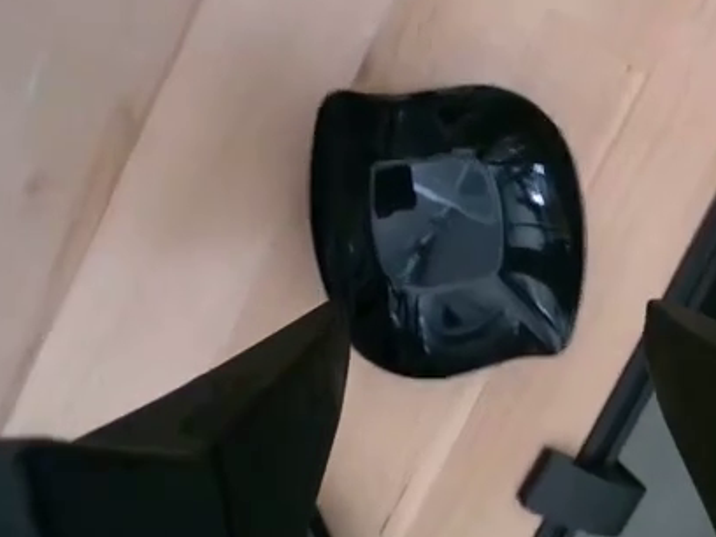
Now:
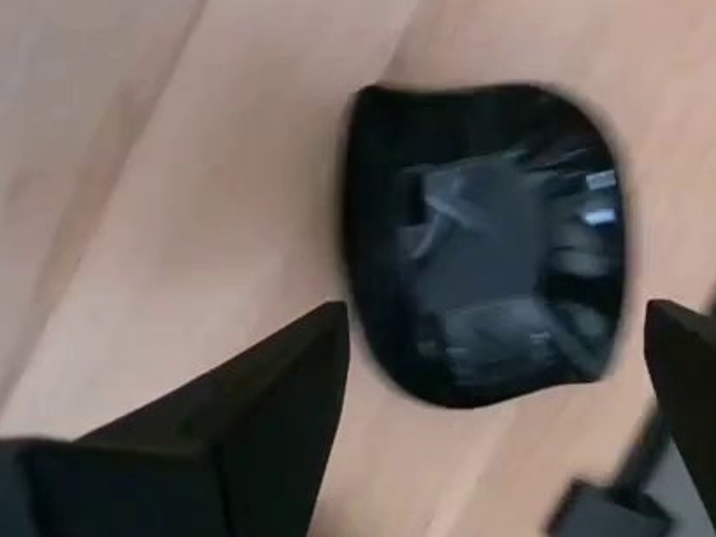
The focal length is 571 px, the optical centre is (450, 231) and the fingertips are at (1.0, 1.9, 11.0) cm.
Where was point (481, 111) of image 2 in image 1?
[438, 112]
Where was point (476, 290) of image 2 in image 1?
[443, 272]
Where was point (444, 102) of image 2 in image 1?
[405, 104]
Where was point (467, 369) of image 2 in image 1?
[436, 342]
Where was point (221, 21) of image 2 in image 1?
[210, 33]
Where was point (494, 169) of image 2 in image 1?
[454, 163]
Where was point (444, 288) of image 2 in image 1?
[414, 270]
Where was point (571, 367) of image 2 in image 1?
[533, 341]
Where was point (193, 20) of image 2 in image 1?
[184, 32]
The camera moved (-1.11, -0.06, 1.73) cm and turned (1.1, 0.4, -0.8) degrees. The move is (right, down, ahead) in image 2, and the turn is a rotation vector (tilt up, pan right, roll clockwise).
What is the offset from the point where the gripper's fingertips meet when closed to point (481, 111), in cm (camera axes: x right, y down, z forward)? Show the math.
Same point in image 1: (438, 112)
Lens distortion: small
Corrected for the turn = (438, 112) rotated by (-1.1, -0.4, 0.8) degrees = (436, 123)
Disparity in x = 436 − 481 = -45 px
Pixels from centre = 436 − 450 = -14 px
Depth = (focal length × move right − pixels from centre × move ahead) / disparity = (571 × (-1.11) − (-14) × 1.73) / (-45) = (-633.81 − (-24.22)) / (-45) = -609.59 / (-45) = 13.5 cm
Right of the camera = (x − centre x) × depth / focal length = (481 − 450) × 13.5 / 571 = 0.7 cm
Down from the camera = (y − centre y) × depth / focal length = (111 − 231) × 13.5 / 571 = -2.8 cm
Offset = (right, down, depth) − fingertips = (0.7, -2.8, 13.5) − (1.0, 1.9, 11.0) = (-0.3, -4.7, 2.5) cm
Is that point where the fingertips would close? no
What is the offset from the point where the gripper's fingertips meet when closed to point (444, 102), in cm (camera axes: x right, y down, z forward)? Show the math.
Same point in image 1: (405, 104)
Lens distortion: small
Corrected for the turn = (405, 104) rotated by (-1.1, -0.4, 0.8) degrees = (403, 115)
Disparity in x = 403 − 444 = -41 px
Pixels from centre = 403 − 450 = -47 px
Depth = (focal length × move right − pixels from centre × move ahead) / disparity = (571 × (-1.11) − (-47) × 1.73) / (-41) = (-633.81 − (-81.31)) / (-41) = -552.5 / (-41) = 13.5 cm
Right of the camera = (x − centre x) × depth / focal length = (444 − 450) × 13.5 / 571 = -0.1 cm
Down from the camera = (y − centre y) × depth / focal length = (102 − 231) × 13.5 / 571 = -3.0 cm
Offset = (right, down, depth) − fingertips = (-0.1, -3.0, 13.5) − (1.0, 1.9, 11.0) = (-1.1, -4.9, 2.5) cm
Is that point where the fingertips would close? no
